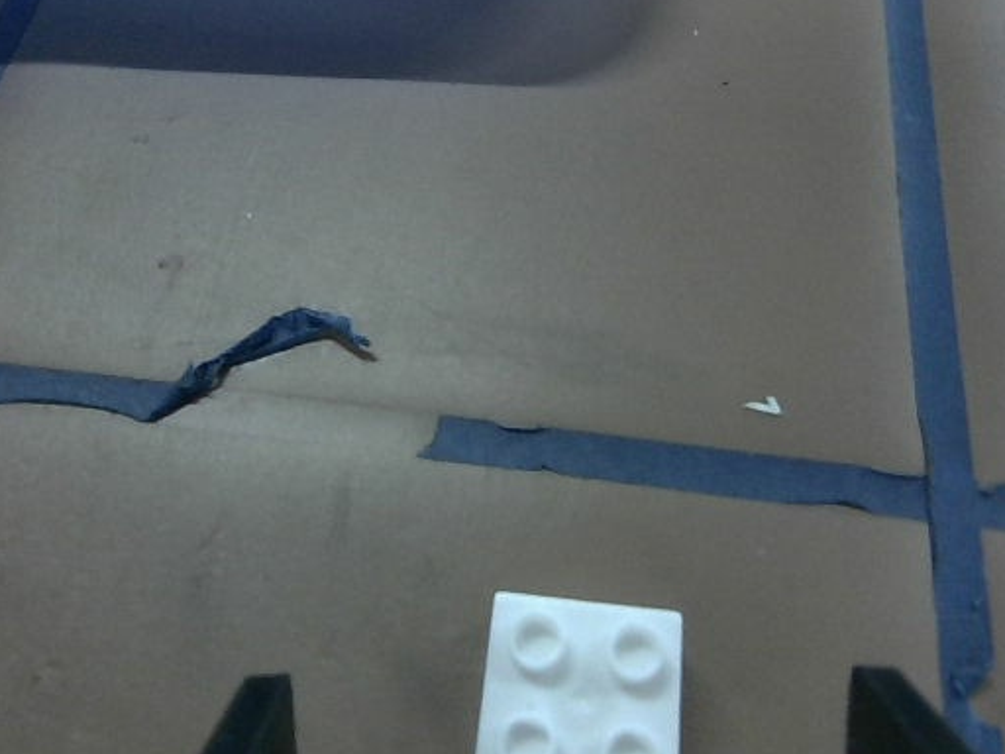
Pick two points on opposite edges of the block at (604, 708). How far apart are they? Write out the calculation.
Physical size ≈ 3.1 cm
Opposite edges: (484, 695), (681, 717)
Size in the image = √((681 − 484)² + (717 − 695)²) = 198 px
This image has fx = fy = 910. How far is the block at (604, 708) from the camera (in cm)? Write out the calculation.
Distance from the camera = focal length × physical size / size in the image = 910 × 3.1 / 198 = 14.2 cm
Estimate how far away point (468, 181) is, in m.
0.218
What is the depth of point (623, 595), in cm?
17.2
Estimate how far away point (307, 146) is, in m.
0.225
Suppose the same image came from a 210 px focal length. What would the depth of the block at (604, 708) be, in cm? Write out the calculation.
Distance from the camera = focal length × physical size / size in the image = 210 × 3.1 / 198 = 3.3 cm
